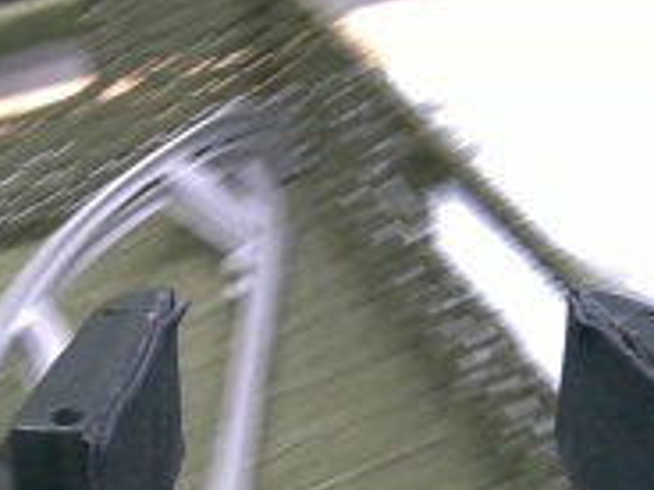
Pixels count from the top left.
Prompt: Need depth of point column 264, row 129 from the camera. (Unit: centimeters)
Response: Somewhere near 38 cm.

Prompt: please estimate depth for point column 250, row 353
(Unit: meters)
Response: 0.30 m.

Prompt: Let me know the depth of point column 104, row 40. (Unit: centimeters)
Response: 33 cm from the camera.

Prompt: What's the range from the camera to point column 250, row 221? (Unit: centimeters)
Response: Around 34 cm.

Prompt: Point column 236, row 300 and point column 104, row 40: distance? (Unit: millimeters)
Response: It comes to 124 mm.

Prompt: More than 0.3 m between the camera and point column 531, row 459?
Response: No

